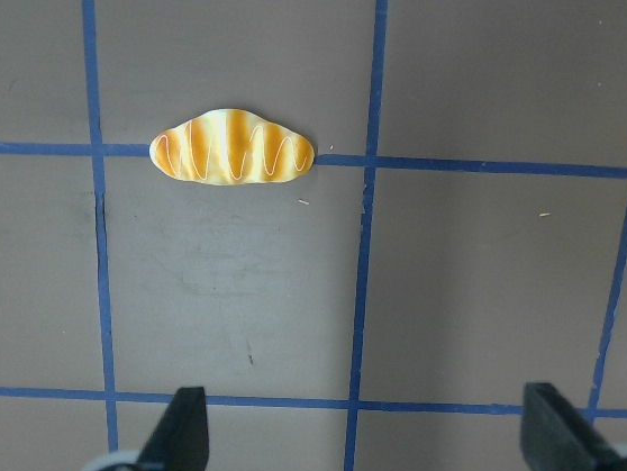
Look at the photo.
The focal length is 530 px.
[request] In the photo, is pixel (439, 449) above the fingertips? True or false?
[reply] False.
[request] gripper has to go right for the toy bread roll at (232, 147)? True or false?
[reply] false
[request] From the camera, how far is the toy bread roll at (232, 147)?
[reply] The distance between the camera and the toy bread roll at (232, 147) comes out to 17 in.
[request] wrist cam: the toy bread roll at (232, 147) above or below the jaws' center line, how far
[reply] Aligning the fingers with the toy bread roll at (232, 147), as seen in the wrist camera, takes a vertical move of 3 in up.
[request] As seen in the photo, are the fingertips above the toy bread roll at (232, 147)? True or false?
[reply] False.
